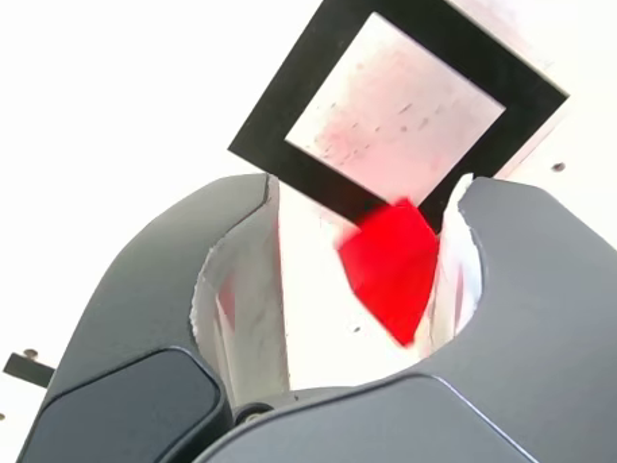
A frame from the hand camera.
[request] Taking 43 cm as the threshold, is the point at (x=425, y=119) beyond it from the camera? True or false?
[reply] false
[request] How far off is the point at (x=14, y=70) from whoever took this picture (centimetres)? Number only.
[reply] 20.4
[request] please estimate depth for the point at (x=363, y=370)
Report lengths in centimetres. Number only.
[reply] 30.4
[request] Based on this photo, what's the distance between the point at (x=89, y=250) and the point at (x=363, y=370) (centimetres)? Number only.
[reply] 16.4
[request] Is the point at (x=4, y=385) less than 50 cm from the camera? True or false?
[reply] true
